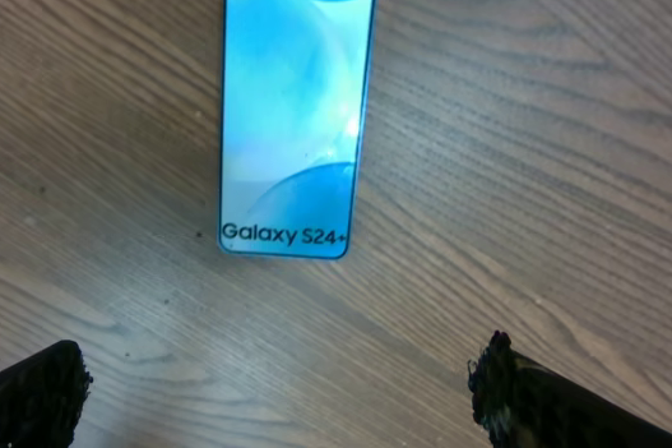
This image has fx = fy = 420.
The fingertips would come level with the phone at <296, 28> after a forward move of 6.1 inches.
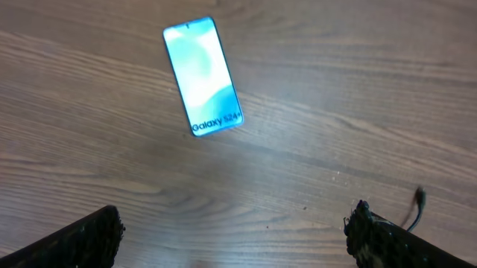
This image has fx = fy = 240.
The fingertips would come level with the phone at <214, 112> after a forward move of 9.7 inches.
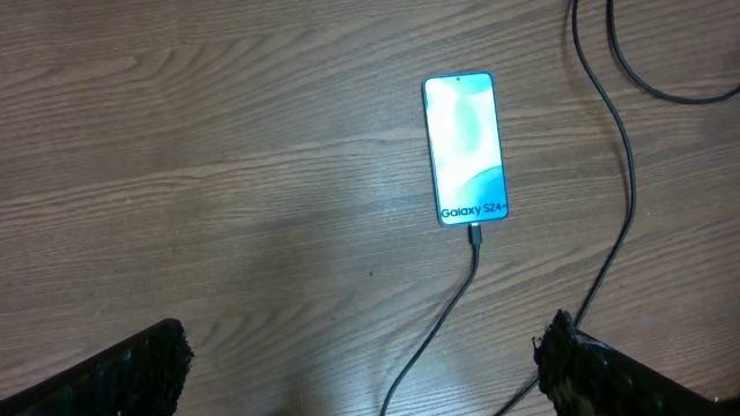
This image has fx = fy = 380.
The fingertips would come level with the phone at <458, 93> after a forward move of 13.4 inches.
